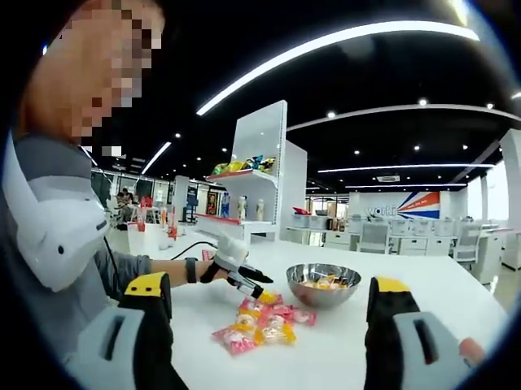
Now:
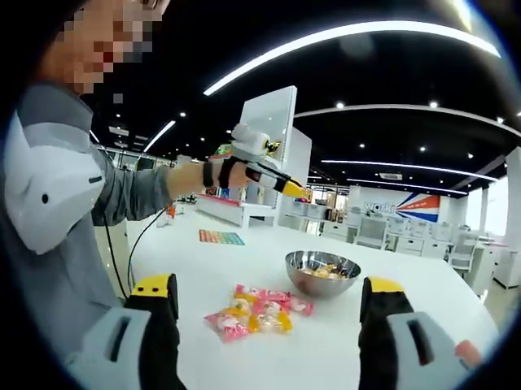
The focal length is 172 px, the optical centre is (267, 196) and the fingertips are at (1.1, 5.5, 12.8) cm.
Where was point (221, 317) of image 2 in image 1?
[228, 332]
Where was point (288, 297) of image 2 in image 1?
[291, 310]
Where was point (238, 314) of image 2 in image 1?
[244, 329]
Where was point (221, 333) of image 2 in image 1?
[227, 347]
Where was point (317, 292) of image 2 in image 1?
[319, 303]
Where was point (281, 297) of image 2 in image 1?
[284, 311]
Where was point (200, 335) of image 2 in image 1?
[208, 350]
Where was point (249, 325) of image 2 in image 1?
[255, 338]
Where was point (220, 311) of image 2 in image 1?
[226, 327]
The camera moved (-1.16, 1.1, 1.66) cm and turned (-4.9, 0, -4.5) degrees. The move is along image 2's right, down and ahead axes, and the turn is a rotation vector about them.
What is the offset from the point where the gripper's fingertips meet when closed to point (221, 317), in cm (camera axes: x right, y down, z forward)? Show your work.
In image 1: (228, 332)
Lens distortion: too large to triangulate
Depth by eye ≈ 23.1 cm
Right of the camera ≈ -7.8 cm
Down from the camera ≈ 20.7 cm
Offset = (right, down, depth) - fingertips = (-7.8, 20.7, 23.1) - (1.1, 5.5, 12.8) = (-8.9, 15.2, 10.3) cm
Is that point where the fingertips would close? no
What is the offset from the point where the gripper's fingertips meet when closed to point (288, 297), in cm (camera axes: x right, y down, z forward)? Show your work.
In image 1: (291, 310)
Lens distortion: too large to triangulate
Depth by eye ≈ 32.1 cm
Right of the camera ≈ 4.4 cm
Down from the camera ≈ 21.9 cm
Offset = (right, down, depth) - fingertips = (4.4, 21.9, 32.1) - (1.1, 5.5, 12.8) = (3.3, 16.4, 19.3) cm
Is that point where the fingertips would close? no
